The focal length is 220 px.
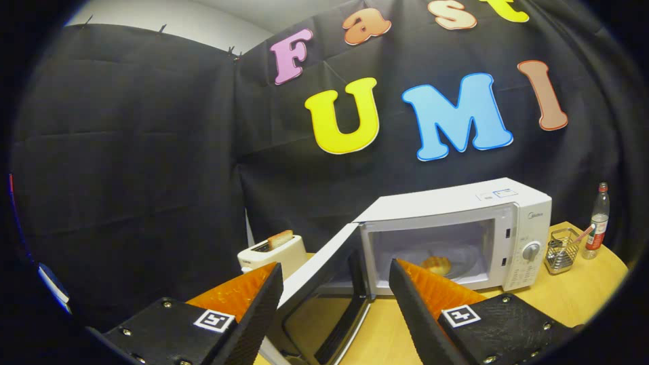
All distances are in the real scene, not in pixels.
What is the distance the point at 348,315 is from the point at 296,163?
2.364 ft

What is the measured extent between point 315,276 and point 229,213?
2.732 ft

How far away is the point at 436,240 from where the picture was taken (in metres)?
0.572

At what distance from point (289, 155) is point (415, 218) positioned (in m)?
0.685

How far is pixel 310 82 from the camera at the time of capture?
34.80 inches

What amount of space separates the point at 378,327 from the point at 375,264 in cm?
16.1

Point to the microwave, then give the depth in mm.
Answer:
(470, 233), 521 mm

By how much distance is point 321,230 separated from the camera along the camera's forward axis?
35.71 inches

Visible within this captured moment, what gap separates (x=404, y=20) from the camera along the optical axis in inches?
24.51

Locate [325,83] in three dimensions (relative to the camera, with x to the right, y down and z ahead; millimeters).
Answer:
(-1, -479, 851)

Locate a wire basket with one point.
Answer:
[563, 251]

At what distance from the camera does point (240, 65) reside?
106.7 cm

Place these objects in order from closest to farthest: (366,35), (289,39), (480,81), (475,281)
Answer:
(475,281) < (480,81) < (366,35) < (289,39)

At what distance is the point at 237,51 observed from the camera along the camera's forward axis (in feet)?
3.726

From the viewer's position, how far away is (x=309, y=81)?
2.905ft

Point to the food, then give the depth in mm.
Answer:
(438, 265), 440 mm

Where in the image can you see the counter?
(580, 297)

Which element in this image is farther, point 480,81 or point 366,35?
point 366,35

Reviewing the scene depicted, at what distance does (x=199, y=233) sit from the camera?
2.661ft

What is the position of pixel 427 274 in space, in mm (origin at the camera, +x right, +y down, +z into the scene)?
(62, 65, 114)

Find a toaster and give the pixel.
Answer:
(272, 252)

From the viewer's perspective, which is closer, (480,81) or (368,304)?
(368,304)
